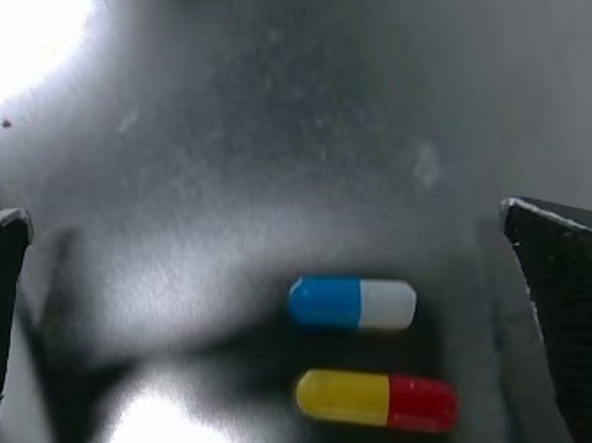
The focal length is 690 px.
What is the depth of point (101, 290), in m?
0.12
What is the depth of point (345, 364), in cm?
11.0
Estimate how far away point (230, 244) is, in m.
0.12
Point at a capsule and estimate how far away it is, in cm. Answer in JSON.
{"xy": [410, 403], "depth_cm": 10.6}
